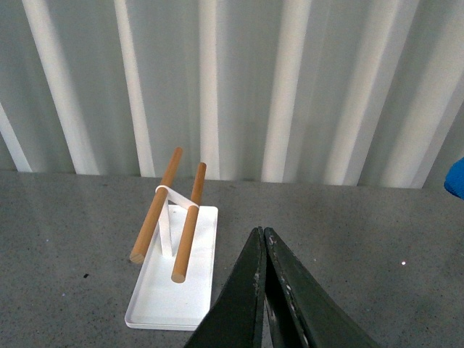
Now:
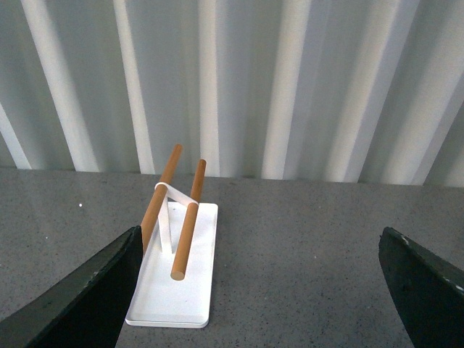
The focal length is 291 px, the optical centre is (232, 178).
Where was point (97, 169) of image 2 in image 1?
[97, 172]
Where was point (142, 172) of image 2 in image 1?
[142, 175]
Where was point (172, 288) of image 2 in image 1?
[173, 290]
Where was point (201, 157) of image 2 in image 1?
[201, 160]
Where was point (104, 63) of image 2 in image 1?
[105, 67]
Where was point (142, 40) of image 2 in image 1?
[143, 44]
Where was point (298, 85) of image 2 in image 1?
[297, 89]
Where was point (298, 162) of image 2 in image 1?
[297, 165]
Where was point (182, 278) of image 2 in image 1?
[182, 281]
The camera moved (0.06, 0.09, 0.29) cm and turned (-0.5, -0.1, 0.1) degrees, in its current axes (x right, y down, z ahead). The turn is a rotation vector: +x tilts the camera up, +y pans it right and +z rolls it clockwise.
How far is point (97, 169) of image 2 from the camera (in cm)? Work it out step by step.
In image 1: (97, 172)
Lens distortion: small
Corrected for the turn = (97, 172) rotated by (0.5, 0.1, -0.1) degrees = (98, 170)
Parallax in x = 98 - 97 = 1 px, too small to triangulate
Depth ≈ 68.2 cm
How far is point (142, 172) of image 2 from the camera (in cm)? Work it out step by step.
In image 1: (142, 175)
Lens distortion: small
Corrected for the turn = (142, 175) rotated by (0.5, 0.1, -0.1) degrees = (143, 173)
Parallax in x = 143 - 142 = 1 px, too small to triangulate
Depth ≈ 69.4 cm
